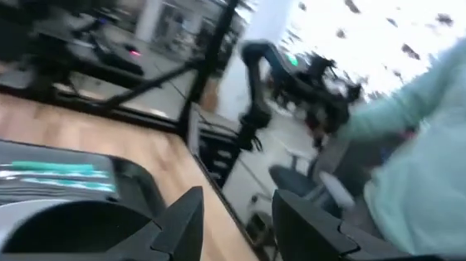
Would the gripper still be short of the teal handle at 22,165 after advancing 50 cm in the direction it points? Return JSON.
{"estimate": false}
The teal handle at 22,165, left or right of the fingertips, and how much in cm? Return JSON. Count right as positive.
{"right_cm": -26.9}
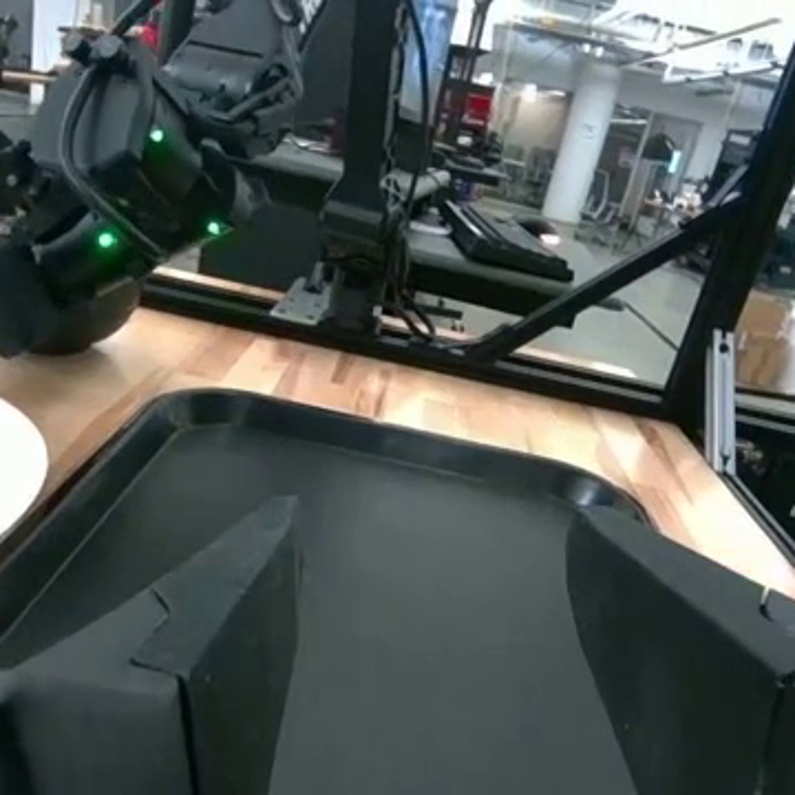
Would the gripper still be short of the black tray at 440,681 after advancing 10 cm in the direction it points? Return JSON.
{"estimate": true}
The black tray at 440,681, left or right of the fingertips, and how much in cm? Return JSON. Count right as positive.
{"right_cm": 2.5}
